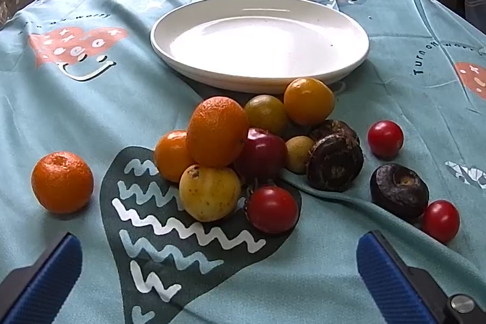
Because of the big mandarin seen at (62, 180), which side of the frame is the safe lane, right or left?
Right
Wiping the photo from its right edge toward its left edge, which gets reached sooner, the red tomato seen at (272, 210) or the big mandarin seen at (62, 180)?
The red tomato
To put the red fruit seen at (384, 136) dead centre, is aiming the camera a bit more to the left the correct fix?
No
Which horizontal direction in the camera image points from the red tomato seen at (272, 210) toward the red fruit seen at (384, 136): left or right?
Right
